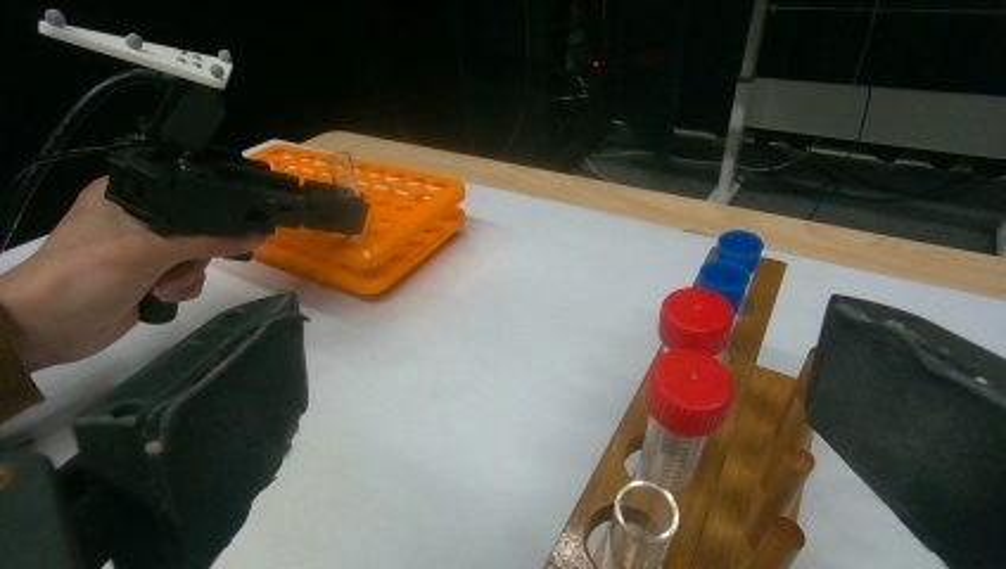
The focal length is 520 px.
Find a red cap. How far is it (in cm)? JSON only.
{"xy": [689, 385], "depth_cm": 12.9}
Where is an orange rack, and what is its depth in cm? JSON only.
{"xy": [357, 264], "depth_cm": 35.5}
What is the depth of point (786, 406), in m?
0.245
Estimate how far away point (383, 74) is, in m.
1.697
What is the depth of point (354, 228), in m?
0.347
